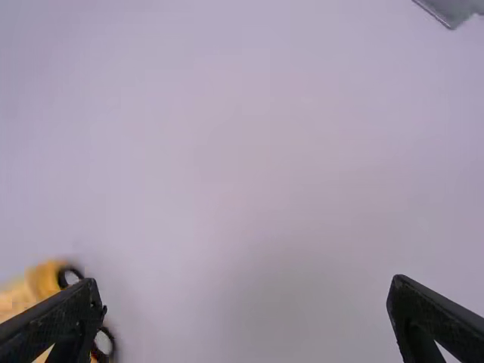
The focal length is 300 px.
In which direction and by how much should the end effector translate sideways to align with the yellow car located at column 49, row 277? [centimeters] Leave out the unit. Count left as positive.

14.1

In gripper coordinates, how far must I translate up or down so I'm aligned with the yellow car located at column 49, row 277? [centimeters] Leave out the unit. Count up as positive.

-8.1

